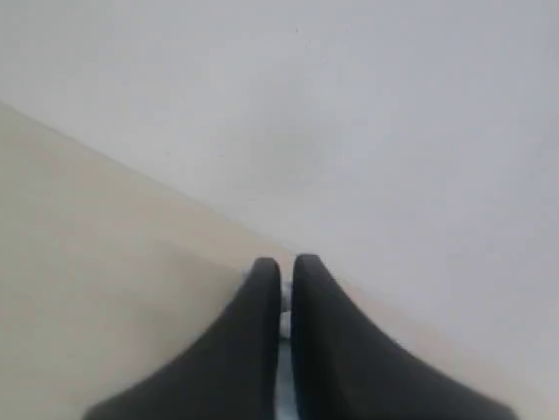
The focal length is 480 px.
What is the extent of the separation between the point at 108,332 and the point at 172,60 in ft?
1.14

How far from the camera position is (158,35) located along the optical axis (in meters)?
0.59

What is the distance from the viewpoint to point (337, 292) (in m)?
0.10

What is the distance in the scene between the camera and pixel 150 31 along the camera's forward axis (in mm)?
583

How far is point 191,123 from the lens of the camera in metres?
0.65

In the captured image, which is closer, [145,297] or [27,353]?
[27,353]

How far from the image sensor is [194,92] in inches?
24.78

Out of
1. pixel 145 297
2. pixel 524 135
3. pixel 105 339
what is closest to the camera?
pixel 105 339

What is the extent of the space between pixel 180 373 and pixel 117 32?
1.940ft

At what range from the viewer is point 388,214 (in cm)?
75.8

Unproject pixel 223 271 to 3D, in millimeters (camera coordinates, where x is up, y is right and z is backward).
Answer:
(-76, -70, -612)

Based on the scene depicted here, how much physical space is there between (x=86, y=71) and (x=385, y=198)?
1.484ft

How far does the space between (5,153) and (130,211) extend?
0.14m

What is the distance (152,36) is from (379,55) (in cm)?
28.9

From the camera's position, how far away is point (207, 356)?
0.07 metres

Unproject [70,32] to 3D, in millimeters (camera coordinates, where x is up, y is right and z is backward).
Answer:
(211, -248, -575)

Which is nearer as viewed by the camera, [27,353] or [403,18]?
[27,353]

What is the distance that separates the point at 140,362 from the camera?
410 mm

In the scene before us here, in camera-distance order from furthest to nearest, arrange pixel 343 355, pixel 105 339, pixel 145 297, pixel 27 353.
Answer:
pixel 145 297 → pixel 105 339 → pixel 27 353 → pixel 343 355

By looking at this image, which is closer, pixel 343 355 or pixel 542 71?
pixel 343 355

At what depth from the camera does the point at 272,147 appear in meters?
0.69

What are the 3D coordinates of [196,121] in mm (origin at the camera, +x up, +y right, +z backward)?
(120, -112, -651)

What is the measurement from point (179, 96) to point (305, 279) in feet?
1.87
